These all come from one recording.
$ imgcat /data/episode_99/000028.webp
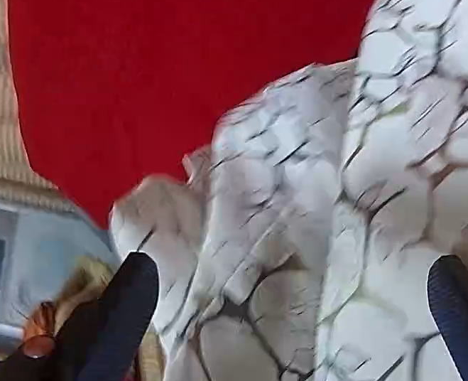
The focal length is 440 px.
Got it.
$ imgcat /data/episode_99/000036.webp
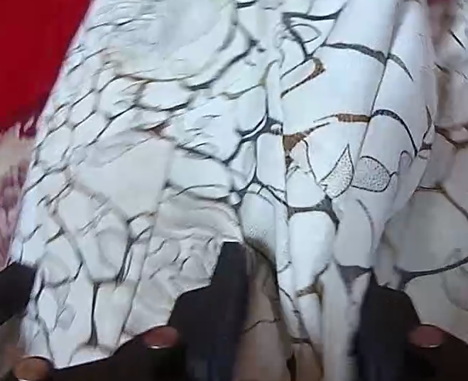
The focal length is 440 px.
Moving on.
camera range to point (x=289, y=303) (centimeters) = 10.4
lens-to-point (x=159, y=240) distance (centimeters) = 13.2
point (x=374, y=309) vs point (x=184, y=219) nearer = point (x=374, y=309)
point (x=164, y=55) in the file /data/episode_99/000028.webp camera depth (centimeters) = 42.2
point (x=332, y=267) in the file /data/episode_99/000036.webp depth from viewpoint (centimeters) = 9.8
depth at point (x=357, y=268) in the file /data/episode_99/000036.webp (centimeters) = 9.7
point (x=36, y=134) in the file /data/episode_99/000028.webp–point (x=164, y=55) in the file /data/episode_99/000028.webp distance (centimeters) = 54.3
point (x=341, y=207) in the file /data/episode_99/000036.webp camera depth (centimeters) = 10.2
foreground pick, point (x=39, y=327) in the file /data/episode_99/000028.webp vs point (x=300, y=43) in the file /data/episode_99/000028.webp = point (x=300, y=43) in the file /data/episode_99/000028.webp
